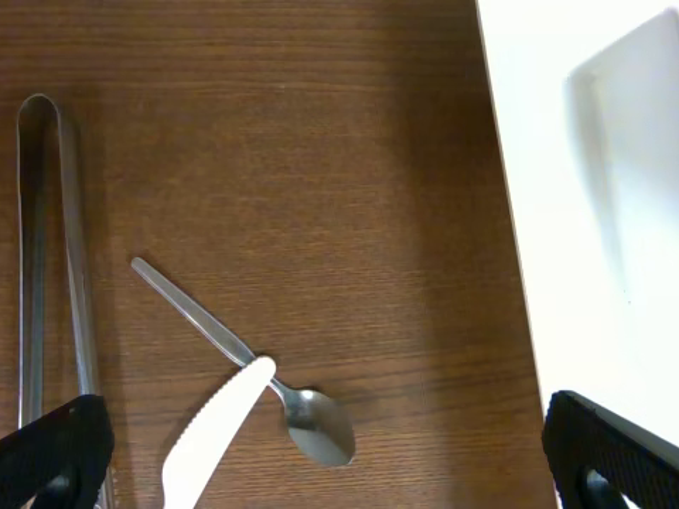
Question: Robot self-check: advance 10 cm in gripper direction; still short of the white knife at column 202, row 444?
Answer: no

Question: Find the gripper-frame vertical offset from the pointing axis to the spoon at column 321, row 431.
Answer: down 9.3 cm

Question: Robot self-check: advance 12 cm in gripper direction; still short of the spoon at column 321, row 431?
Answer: no

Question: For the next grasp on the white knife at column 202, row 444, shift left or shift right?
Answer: left

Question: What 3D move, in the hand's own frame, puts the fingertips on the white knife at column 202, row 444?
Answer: left 6.0 cm, then down 10.4 cm, then forward 8.5 cm

